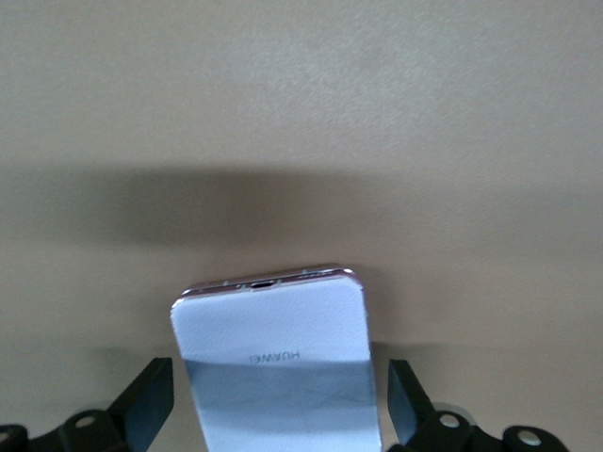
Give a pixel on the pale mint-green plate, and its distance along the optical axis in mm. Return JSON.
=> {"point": null, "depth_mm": null}
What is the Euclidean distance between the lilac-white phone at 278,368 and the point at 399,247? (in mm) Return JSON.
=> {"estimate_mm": 67}
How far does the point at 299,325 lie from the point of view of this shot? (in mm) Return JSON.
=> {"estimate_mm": 137}
